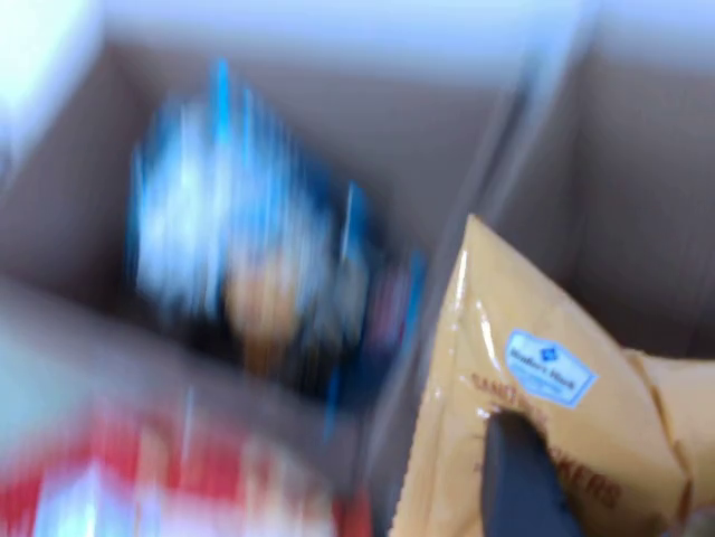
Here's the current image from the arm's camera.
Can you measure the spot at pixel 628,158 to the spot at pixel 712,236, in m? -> Approx. 0.068 m
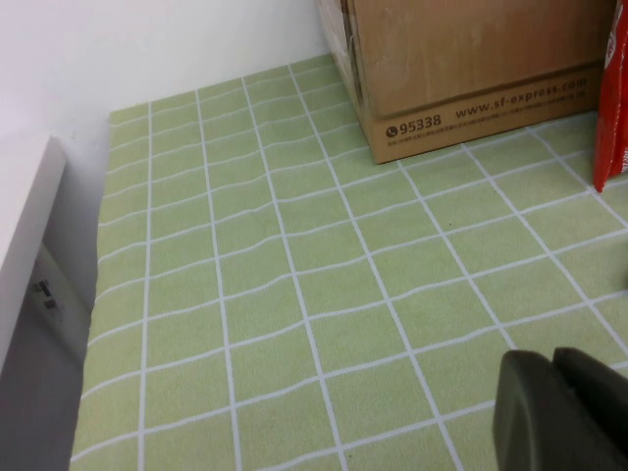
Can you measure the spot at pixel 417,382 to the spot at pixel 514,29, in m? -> Approx. 0.239 m
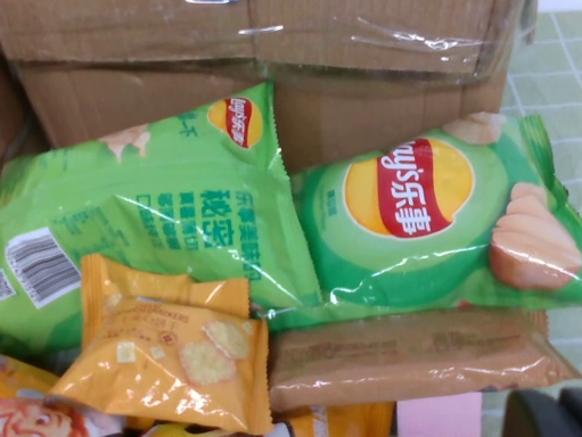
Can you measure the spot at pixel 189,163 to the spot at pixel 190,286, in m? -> Approx. 0.061 m
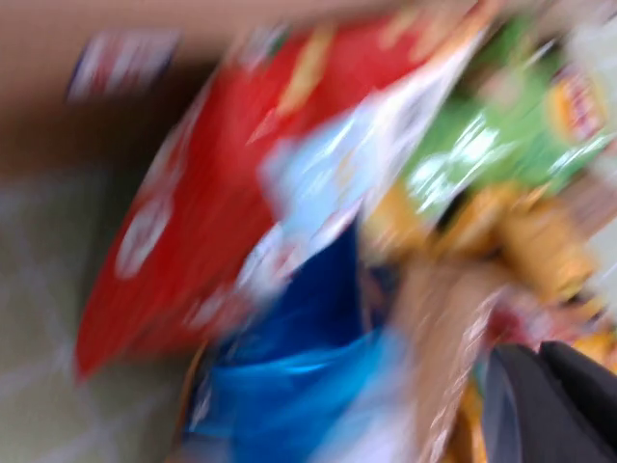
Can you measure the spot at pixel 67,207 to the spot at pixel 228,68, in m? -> Approx. 0.151 m
